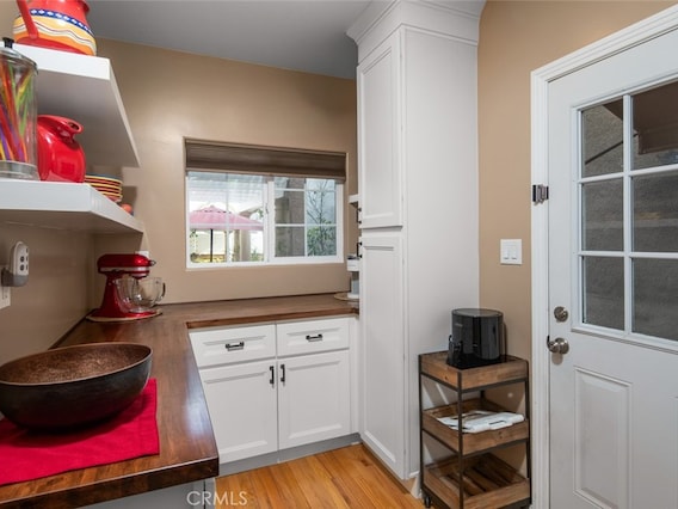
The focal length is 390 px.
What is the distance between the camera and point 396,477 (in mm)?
2098

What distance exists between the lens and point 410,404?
6.58ft

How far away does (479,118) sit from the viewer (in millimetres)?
2119

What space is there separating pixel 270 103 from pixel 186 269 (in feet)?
4.43

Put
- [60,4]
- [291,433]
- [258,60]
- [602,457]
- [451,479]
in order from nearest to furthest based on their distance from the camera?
[60,4] < [602,457] < [451,479] < [291,433] < [258,60]

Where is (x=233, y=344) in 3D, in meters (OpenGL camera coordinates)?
(-0.60, -0.51, -2.19)

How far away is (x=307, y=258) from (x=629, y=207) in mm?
2128

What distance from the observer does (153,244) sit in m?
2.57

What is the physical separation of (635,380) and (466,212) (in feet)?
3.41

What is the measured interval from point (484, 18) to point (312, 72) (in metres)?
1.34

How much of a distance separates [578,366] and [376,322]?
3.22 ft

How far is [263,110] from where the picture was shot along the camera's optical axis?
286cm

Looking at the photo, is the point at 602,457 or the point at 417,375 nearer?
the point at 602,457

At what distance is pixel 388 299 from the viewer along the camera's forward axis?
2.11 metres

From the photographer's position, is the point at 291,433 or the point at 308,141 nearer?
the point at 291,433

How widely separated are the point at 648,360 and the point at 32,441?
72.7 inches

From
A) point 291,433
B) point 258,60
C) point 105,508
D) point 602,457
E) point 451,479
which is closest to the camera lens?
point 105,508

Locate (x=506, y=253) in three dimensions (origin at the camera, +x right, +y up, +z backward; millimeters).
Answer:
(839, 3, -1965)

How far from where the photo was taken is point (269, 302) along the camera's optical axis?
2682 millimetres

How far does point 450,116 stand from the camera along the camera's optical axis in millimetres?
2072

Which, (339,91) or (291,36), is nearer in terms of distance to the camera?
(291,36)

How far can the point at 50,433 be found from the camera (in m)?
0.83

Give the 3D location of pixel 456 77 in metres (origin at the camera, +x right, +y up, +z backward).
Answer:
(0.62, 0.94, -2.08)
